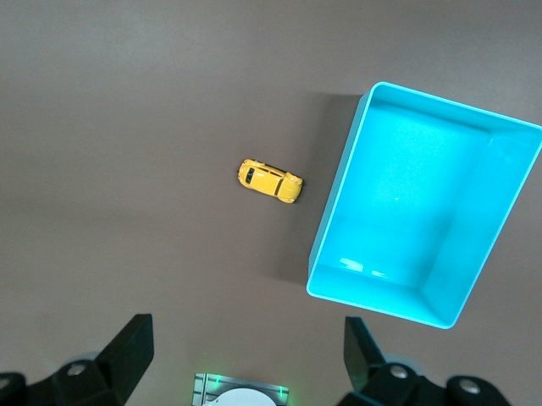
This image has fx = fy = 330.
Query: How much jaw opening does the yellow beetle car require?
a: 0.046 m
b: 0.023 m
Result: a
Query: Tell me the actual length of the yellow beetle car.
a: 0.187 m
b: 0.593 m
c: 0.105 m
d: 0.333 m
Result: c
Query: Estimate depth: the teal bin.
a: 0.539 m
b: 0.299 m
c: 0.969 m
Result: a
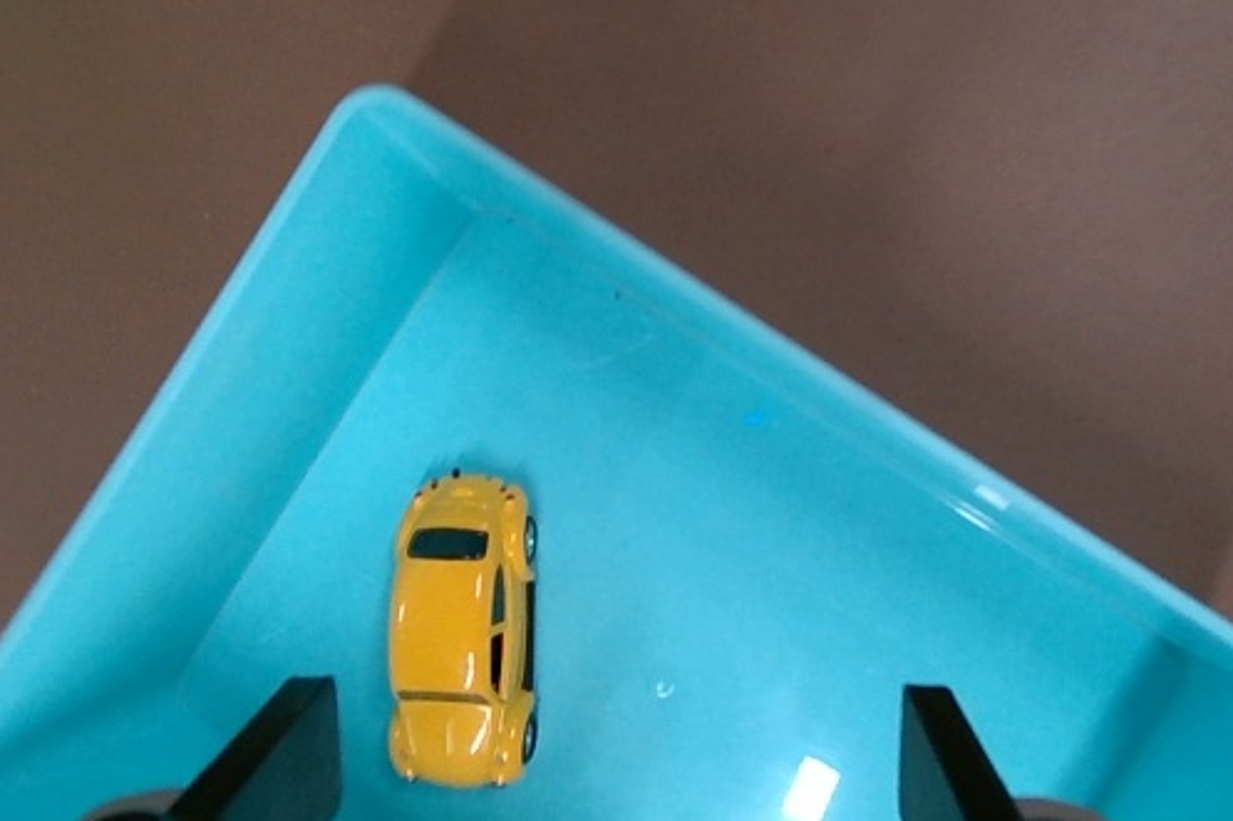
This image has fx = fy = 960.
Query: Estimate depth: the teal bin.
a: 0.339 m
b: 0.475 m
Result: a
